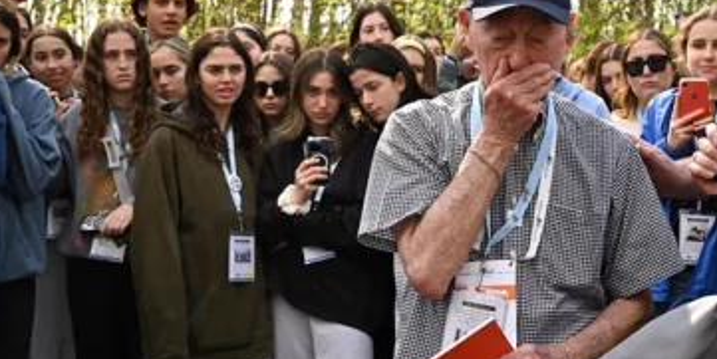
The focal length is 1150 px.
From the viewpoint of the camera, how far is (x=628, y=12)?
15.9 m

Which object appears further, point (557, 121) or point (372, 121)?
point (372, 121)

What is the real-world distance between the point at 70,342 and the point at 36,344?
0.62 feet

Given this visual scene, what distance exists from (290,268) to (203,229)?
0.45 m

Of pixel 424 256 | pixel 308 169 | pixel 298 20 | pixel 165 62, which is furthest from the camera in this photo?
pixel 298 20

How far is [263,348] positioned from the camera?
5.35 meters

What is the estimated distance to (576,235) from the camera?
2705 millimetres

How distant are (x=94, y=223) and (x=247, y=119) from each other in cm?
88

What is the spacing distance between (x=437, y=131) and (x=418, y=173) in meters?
0.13

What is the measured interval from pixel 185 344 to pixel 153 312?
20 cm

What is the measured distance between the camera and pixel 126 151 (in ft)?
18.8

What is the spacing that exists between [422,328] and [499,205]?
0.34 metres

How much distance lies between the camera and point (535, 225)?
2686 mm

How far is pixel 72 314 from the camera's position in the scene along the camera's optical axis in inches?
229

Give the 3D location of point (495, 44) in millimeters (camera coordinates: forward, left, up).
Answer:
(2763, -331, 326)

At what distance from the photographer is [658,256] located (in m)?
2.78

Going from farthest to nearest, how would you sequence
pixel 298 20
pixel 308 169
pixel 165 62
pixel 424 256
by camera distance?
pixel 298 20 > pixel 165 62 > pixel 308 169 > pixel 424 256

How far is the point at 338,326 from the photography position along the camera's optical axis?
5161 millimetres

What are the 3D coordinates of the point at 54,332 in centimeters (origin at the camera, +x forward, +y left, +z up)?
(587, 152, -76)

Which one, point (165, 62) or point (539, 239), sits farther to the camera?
point (165, 62)

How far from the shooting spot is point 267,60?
237 inches

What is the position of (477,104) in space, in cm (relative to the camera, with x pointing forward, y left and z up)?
(283, -29, 19)
